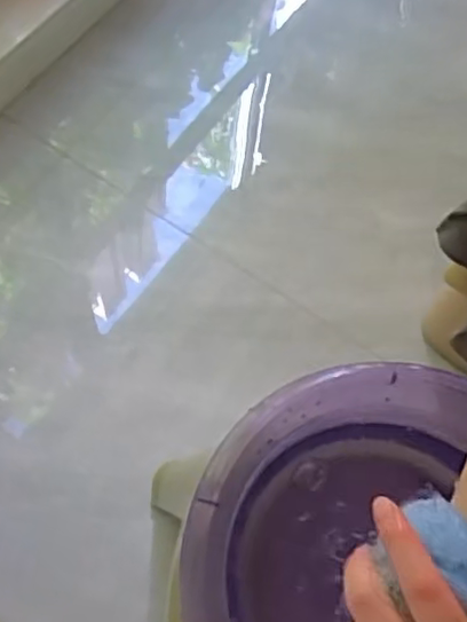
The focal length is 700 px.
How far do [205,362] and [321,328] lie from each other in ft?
0.624

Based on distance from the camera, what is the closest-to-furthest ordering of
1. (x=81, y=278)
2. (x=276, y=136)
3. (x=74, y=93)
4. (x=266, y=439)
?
(x=266, y=439) < (x=81, y=278) < (x=276, y=136) < (x=74, y=93)

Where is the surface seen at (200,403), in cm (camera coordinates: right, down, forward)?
(-4.9, 13.5, 105.2)

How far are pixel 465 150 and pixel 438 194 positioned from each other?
10.2cm

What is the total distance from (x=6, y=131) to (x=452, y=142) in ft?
2.625

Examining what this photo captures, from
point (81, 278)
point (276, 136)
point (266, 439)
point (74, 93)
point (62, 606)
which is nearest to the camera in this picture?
point (266, 439)

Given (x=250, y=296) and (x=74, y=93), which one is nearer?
(x=250, y=296)

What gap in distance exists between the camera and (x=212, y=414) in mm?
1050

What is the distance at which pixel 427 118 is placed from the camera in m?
1.269

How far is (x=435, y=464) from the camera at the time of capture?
0.512m

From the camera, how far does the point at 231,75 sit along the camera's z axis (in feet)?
9.040

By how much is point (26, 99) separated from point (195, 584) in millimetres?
1106

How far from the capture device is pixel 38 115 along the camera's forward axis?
4.401 ft

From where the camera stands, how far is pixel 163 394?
1049mm

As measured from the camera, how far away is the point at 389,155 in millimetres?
1248

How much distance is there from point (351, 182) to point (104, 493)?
2.135ft

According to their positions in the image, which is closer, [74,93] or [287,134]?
[287,134]

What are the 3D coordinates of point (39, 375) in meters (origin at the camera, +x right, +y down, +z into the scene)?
(-0.287, 0.094, 1.033)

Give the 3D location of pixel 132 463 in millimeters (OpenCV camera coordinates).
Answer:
(-145, 215, 1016)

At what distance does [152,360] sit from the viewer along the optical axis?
3.482ft

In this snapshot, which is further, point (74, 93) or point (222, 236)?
point (74, 93)

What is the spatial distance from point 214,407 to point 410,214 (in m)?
0.466

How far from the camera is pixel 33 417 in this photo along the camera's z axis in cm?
101.2
